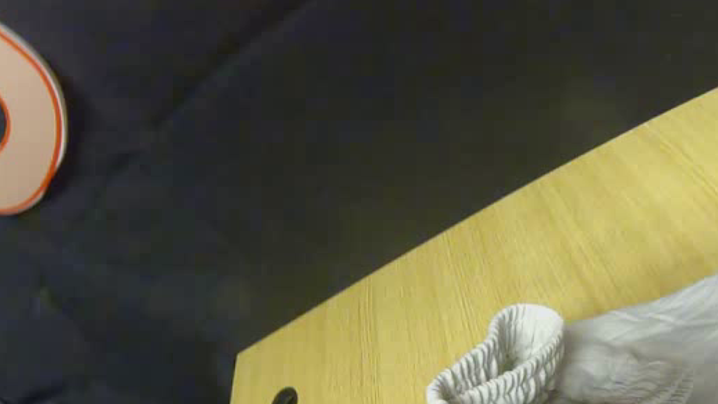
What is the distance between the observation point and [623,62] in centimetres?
34.1

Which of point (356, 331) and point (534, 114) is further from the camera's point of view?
point (356, 331)

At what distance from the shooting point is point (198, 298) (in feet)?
1.763

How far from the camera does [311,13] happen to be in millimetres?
310

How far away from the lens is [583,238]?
1.269 ft

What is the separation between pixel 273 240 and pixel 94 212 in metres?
0.212

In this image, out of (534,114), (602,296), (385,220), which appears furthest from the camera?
(385,220)

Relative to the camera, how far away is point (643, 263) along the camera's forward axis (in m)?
0.318

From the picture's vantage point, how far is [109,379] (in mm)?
602

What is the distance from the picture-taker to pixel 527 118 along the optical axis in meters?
0.390

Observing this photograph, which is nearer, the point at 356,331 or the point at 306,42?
the point at 306,42

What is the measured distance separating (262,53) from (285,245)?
0.815 feet

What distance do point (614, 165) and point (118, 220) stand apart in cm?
55.0

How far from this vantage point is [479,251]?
47.7cm

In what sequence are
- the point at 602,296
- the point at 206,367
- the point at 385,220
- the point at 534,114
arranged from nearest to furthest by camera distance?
1. the point at 602,296
2. the point at 534,114
3. the point at 385,220
4. the point at 206,367

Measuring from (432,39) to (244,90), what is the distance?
0.156 m

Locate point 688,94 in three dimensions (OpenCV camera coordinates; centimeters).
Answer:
(33.6, -15.1, 36.7)

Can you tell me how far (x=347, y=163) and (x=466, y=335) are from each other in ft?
0.718

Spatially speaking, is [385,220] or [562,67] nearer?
[562,67]

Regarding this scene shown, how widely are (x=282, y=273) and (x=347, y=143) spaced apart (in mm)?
215

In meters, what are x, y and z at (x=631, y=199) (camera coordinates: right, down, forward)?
(0.266, -0.011, 0.379)

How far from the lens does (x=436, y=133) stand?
15.71 inches

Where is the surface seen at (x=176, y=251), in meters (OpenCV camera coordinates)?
(-0.214, 0.055, 0.483)
